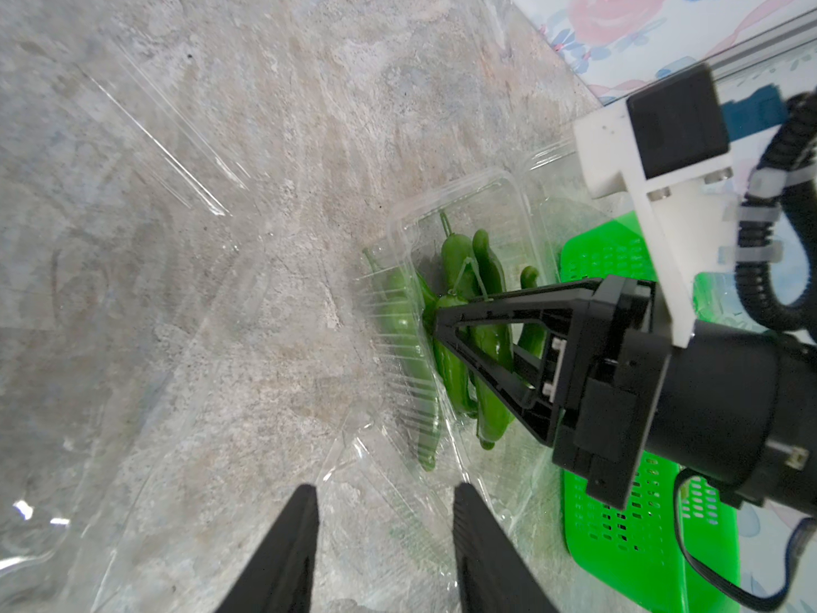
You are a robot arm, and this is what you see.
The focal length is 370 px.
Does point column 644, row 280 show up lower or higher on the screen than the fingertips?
Higher.
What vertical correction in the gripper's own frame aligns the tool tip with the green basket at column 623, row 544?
Down: 21.8 cm.
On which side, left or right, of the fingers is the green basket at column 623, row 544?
Right.
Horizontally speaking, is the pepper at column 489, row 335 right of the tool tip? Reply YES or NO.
YES.
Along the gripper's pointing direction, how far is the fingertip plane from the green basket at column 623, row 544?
11.5 cm.
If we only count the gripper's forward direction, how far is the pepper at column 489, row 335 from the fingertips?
11.2 cm.
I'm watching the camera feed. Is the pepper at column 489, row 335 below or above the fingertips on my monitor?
Above.
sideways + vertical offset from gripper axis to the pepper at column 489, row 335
Right: 5.7 cm, then down: 3.0 cm.
